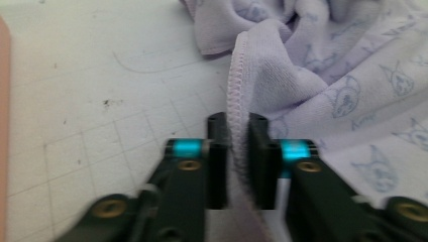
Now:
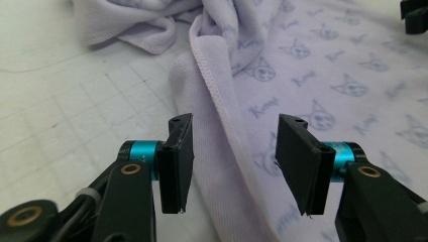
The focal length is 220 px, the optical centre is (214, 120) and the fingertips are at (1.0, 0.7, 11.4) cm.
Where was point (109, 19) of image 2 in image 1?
[235, 32]
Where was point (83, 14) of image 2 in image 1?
[210, 24]
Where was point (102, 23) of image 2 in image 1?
[227, 35]
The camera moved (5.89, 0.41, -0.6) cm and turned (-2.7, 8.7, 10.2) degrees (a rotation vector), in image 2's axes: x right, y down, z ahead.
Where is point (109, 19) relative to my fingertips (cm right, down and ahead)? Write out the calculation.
Match in image 1: (235, 32)
Lens distortion: small
Without the rotation = (235, 32) rotated by (2.7, -8.7, -10.2) degrees = (185, 20)
Parallax in x = 185 − 109 = 76 px
Pixels from centre = 185 − 214 = -29 px
Depth = (focal length × move right − pixels from centre × move ahead) ÷ parallax = (220 × 5.89 − (-29) × (-0.6)) ÷ 76 = (1295.8 − 17.4) ÷ 76 = 1278.4 ÷ 76 = 16.8 cm
Right of the camera = (x − centre x) × depth ÷ focal length = (109 − 214) × 16.8 ÷ 220 = -8.0 cm
Down from the camera = (y − centre y) × depth ÷ focal length = (19 − 120) × 16.8 ÷ 220 = -7.7 cm
From the fingertips = (right, down, depth) − fingertips = (-8.0, -7.7, 16.8) − (1.0, 0.7, 11.4) = (-9.0, -8.4, 5.4) cm
Would the fingertips close on that exact spot? no
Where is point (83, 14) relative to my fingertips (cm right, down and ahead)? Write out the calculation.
Match in image 1: (210, 24)
Lens distortion: small
Without the rotation = (210, 24) rotated by (2.7, -8.7, -10.2) degrees = (157, 15)
Parallax in x = 157 − 83 = 74 px
Pixels from centre = 157 − 214 = -57 px
Depth = (focal length × move right − pixels from centre × move ahead) ÷ parallax = (220 × 5.89 − (-57) × (-0.6)) ÷ 74 = (1295.8 − 34.2) ÷ 74 = 1261.6 ÷ 74 = 17.0 cm
Right of the camera ≈ -10.3 cm
Down from the camera ≈ -8.3 cm
From the fingertips = (right, down, depth) − fingertips = (-10.3, -8.3, 17.0) − (1.0, 0.7, 11.4) = (-11.3, -9.0, 5.6) cm
Would the fingertips close on that exact spot? no
